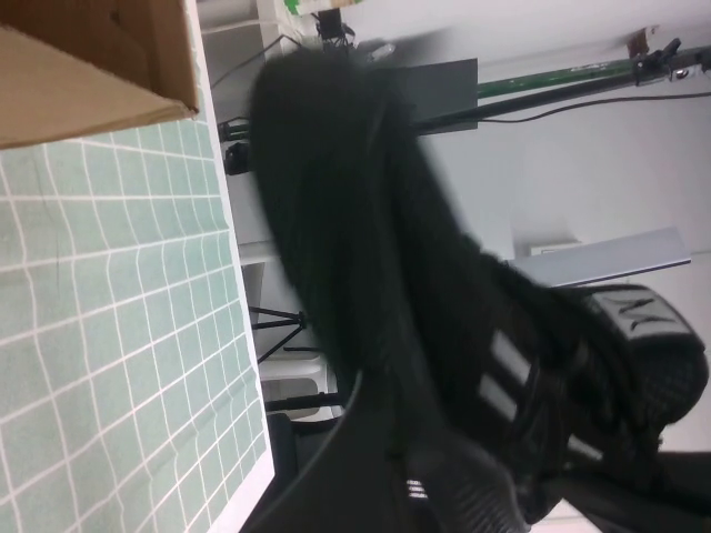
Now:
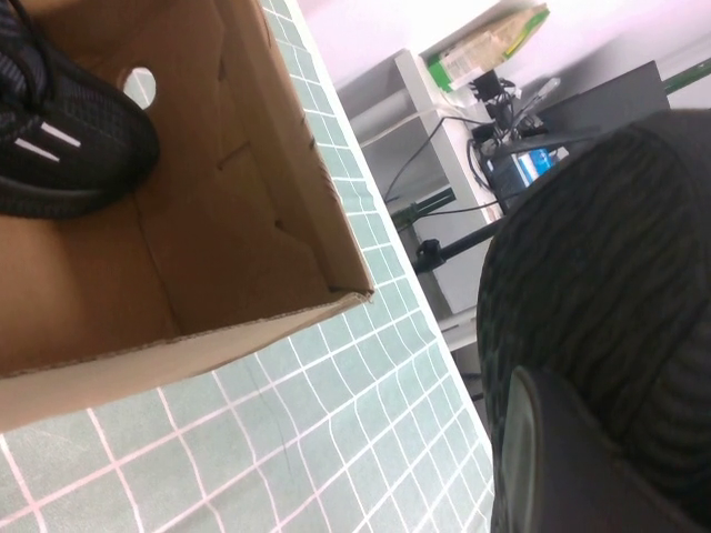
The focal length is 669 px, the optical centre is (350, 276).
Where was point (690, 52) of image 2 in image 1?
[505, 66]
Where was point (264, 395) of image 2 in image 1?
[48, 204]
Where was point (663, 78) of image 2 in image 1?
[480, 81]
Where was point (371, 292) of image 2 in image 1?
[196, 111]
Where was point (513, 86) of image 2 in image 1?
[353, 34]
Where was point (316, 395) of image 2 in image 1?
[100, 228]
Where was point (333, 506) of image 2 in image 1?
[94, 335]
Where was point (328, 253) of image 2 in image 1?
[161, 60]
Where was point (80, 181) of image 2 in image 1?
out of view
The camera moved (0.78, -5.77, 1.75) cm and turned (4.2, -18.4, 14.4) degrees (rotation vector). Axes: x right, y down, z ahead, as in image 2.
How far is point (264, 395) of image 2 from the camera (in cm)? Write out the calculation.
In image 1: (48, 204)
Lens distortion: small
With the camera's turn undone = (48, 204) rotated by (-4.2, 18.4, -14.4) degrees = (278, 302)
Disparity in y = 302 - 395 = -93 px
Pixels from centre = 302 - 276 = 26 px
Depth = (focal length × move down - pixels from centre × move ahead) / disparity = (669 × (-5.77) - 26 × 1.75) / (-93) = (-3860.13 - 45.5) / (-93) = -3905.63 / (-93) = 42.0 cm
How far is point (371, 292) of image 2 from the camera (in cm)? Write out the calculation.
In image 1: (196, 111)
Lens distortion: small
With the camera's turn undone = (196, 111) rotated by (-4.2, 18.4, -14.4) degrees = (384, 181)
Disparity in y = 181 - 292 = -111 px
Pixels from centre = 181 - 276 = -95 px
Depth = (focal length × move down - pixels from centre × move ahead) / disparity = (669 × (-5.77) - (-95) × 1.75) / (-111) = (-3860.13 - (-166.25)) / (-111) = -3693.88 / (-111) = 33.3 cm
